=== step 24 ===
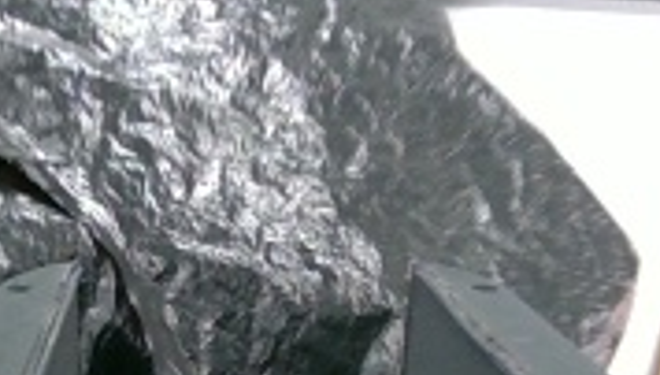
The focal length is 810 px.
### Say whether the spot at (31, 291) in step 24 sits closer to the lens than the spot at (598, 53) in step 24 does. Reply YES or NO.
YES

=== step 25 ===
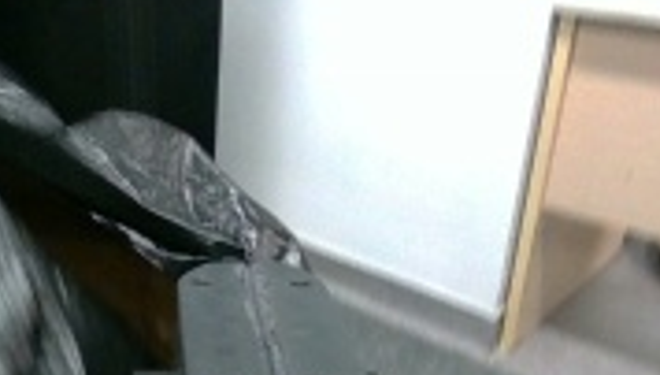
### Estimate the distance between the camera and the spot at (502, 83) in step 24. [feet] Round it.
6 feet

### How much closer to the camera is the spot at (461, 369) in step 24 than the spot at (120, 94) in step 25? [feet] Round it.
5 feet

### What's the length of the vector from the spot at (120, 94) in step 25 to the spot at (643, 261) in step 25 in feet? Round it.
4 feet

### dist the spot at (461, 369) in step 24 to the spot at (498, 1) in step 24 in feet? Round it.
6 feet

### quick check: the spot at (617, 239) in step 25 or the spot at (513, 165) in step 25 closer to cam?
The spot at (513, 165) in step 25

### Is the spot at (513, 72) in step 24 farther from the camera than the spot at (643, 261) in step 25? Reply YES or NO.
NO

